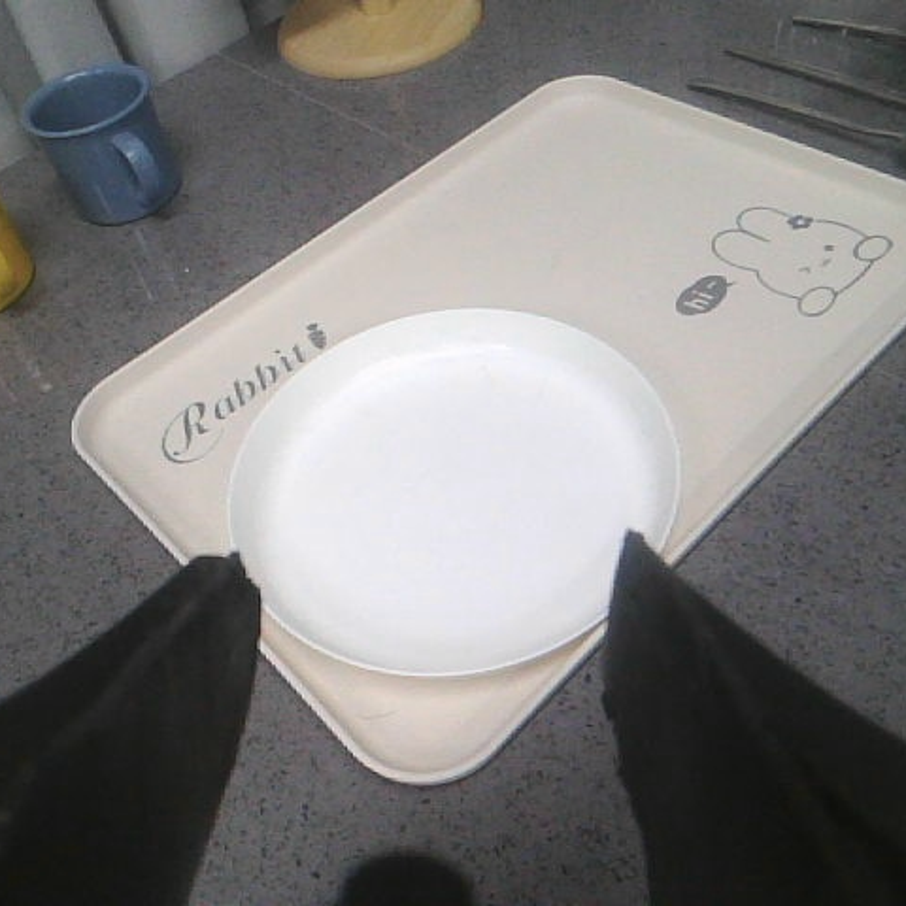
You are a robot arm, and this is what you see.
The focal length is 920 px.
Q: In the camera view, which way is the white plate at (440, 486) from the tray at (746, 263): left or right?
Options: right | left
A: left
Q: Estimate the width of the white plate at (440, 486): is it above 0.4 meters?
Options: Yes | No
A: No
Q: Relative to where the white plate at (440, 486) is in the frame, is the tray at (746, 263) up or down?
Options: up | down
A: up
